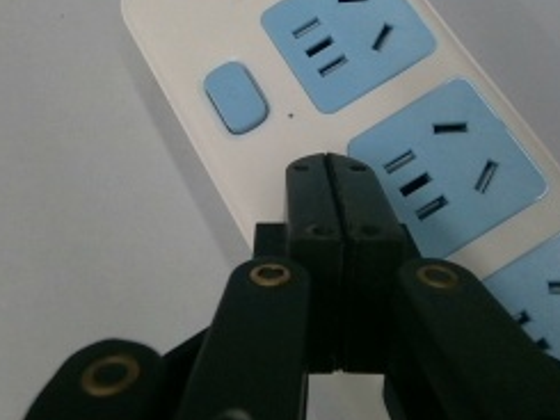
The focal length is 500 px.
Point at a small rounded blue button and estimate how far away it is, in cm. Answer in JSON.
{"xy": [236, 97], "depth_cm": 12.5}
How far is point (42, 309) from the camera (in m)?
0.152
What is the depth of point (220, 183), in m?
0.123
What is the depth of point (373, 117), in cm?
11.9
